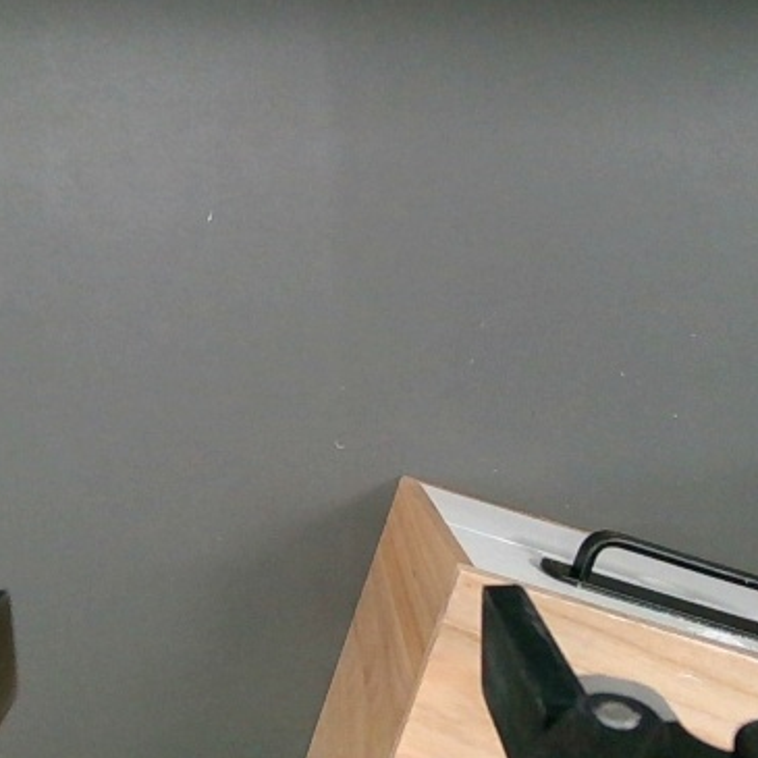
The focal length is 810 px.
The box seen at (462, 723) sits 436 mm from the camera.
With respect to the fingers, the box seen at (462, 723) is located on the right.
Relative to where the jaws point in the wrist view, the box seen at (462, 723) is 172 mm down.
